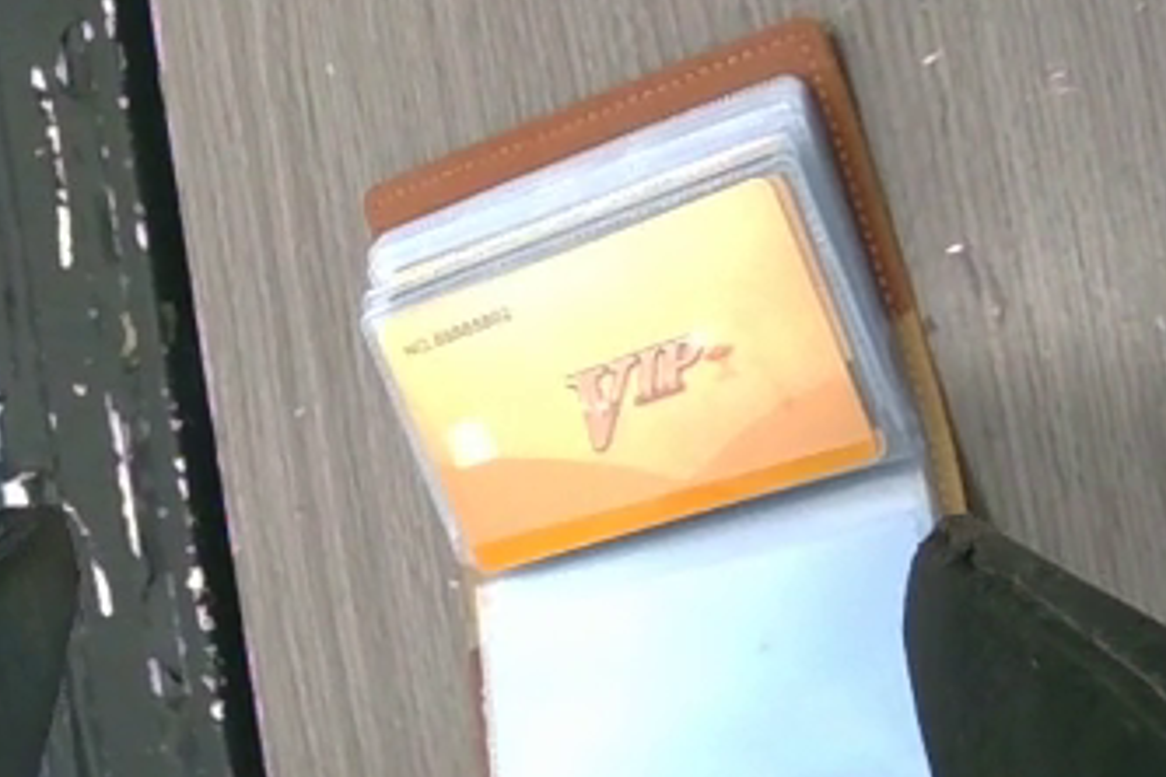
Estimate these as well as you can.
The orange card near column 621, row 379 width? Use cm. Roughly is fine. Just the number.
5
How much is the distance from the orange card near column 621, row 379 to the card holder near column 705, row 764? Use cm. Roughly is fine. Just the number.
7
